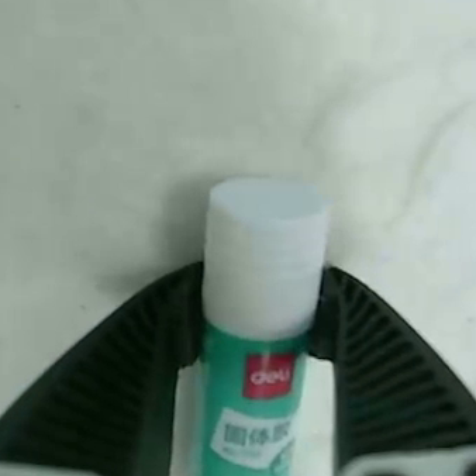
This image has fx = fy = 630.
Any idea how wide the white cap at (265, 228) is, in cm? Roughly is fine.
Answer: 2 cm
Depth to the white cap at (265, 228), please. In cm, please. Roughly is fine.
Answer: 11 cm
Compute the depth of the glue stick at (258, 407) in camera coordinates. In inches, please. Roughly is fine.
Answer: 5 in
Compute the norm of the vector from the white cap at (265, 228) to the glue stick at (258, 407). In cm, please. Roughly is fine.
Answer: 4 cm
